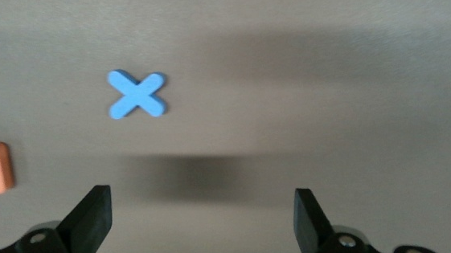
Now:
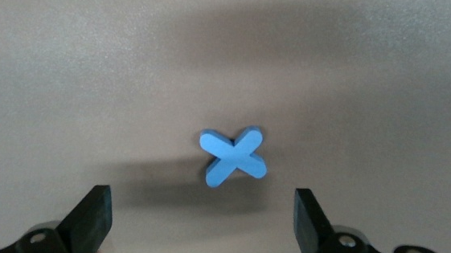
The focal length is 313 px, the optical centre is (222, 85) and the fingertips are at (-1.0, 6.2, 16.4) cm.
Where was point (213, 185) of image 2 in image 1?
[115, 117]
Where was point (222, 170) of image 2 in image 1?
[125, 106]
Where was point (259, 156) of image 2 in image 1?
[161, 99]
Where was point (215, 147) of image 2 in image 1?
[121, 84]
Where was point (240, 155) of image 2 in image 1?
[140, 93]
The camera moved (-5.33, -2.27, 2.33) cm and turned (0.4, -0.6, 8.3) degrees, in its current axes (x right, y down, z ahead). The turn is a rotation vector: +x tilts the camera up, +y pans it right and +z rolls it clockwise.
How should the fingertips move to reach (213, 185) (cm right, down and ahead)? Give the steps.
Match in image 1: (115, 117)
Lens distortion: small
Without the rotation = (115, 117) rotated by (-0.4, 0.6, -8.3) degrees = (124, 134)
Shift in x = 124 − 213 = -89 px
Pixels from centre = 124 − 222 = -98 px
Depth = (focal length × move right − pixels from centre × move ahead) ÷ shift = (313 × (-5.33) − (-98) × 2.33) ÷ (-89) = (-1668.29 − (-228.34)) ÷ (-89) = -1439.95 ÷ (-89) = 16.2 cm
Right of the camera = (x − centre x) × depth ÷ focal length = (213 − 222) × 16.2 ÷ 313 = -0.5 cm
Down from the camera = (y − centre y) × depth ÷ focal length = (185 − 85) × 16.2 ÷ 313 = 5.2 cm
From the fingertips = (right, down, depth) − fingertips = (-0.5, 5.2, 16.2) − (-1.0, 6.2, 16.4) = (0.5, -1.0, -0.2) cm
Would the fingertips close on that exact spot? maybe
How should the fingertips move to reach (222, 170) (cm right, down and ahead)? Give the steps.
Match in image 1: (125, 106)
Lens distortion: small
Without the rotation = (125, 106) rotated by (-0.4, 0.6, -8.3) degrees = (133, 122)
Shift in x = 133 − 222 = -89 px
Pixels from centre = 133 − 222 = -89 px
Depth = (focal length × move right − pixels from centre × move ahead) ÷ shift = (313 × (-5.33) − (-89) × 2.33) ÷ (-89) = (-1668.29 − (-207.37)) ÷ (-89) = -1460.92 ÷ (-89) = 16.4 cm
Right of the camera = (x − centre x) × depth ÷ focal length = (222 − 222) × 16.4 ÷ 313 = 0.0 cm
Down from the camera = (y − centre y) × depth ÷ focal length = (170 − 85) × 16.4 ÷ 313 = 4.5 cm
From the fingertips = (right, down, depth) − fingertips = (0.0, 4.5, 16.4) − (-1.0, 6.2, 16.4) = (1.0, -1.7, 0.0) cm
Would the fingertips close on that exact spot? maybe
